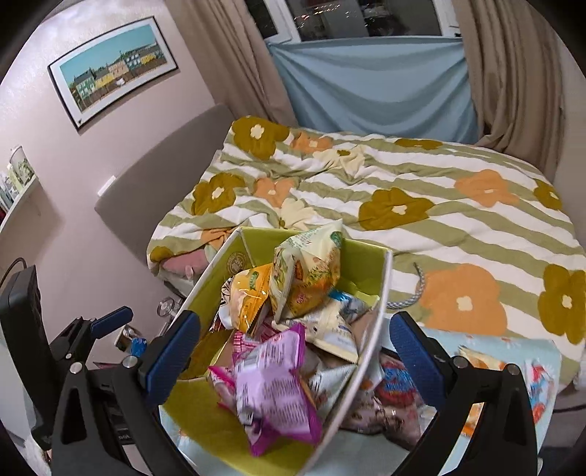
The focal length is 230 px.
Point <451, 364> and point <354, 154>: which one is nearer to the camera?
Pretty sure it's point <451, 364>.

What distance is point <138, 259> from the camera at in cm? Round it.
101 cm, roughly.

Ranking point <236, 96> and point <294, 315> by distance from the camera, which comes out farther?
Point <236, 96> is further away.

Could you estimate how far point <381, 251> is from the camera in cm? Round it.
The depth is 27 cm.

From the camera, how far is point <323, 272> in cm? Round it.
About 25 cm.

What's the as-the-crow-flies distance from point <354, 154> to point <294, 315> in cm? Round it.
It comes to 85 cm.

